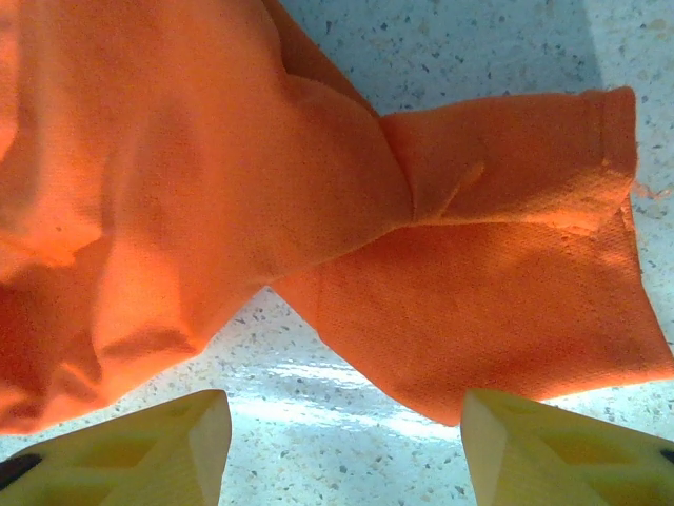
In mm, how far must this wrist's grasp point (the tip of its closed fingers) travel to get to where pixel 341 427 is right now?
96

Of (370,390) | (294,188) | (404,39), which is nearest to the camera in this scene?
(294,188)

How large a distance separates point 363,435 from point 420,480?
29 millimetres

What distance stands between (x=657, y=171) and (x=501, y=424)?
0.111m

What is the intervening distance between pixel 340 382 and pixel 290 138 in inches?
4.14

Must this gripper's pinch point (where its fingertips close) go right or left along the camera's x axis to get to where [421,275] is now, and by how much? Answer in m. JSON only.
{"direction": "right", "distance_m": 0.028}

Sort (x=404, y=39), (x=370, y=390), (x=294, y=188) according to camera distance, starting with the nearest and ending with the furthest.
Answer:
(x=294, y=188), (x=404, y=39), (x=370, y=390)

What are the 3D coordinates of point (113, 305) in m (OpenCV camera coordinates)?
(-0.093, 0.020, 0.169)

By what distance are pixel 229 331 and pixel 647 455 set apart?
0.532 ft

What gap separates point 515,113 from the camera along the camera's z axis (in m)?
0.123

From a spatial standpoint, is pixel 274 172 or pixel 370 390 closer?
pixel 274 172

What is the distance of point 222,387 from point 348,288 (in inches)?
3.59

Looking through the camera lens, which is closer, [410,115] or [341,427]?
[410,115]

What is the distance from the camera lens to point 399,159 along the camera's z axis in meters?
0.129

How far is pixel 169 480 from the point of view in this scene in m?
0.064

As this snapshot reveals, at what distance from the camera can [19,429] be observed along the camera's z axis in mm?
198

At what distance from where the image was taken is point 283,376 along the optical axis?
186mm

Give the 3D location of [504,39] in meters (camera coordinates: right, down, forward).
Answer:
(0.057, -0.075, 0.141)

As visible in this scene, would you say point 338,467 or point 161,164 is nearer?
point 161,164

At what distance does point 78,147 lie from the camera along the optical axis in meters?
0.154

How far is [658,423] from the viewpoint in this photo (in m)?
0.142

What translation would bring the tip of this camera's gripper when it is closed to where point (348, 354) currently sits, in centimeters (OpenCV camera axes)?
(0.2, 0.2, 6.0)

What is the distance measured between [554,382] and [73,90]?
198mm

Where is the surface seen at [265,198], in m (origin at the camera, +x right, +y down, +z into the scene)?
(-0.023, -0.019, 0.132)

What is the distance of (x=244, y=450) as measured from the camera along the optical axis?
198 millimetres

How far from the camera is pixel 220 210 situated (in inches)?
5.68

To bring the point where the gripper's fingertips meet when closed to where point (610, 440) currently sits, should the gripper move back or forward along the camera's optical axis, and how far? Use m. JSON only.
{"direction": "back", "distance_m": 0.026}
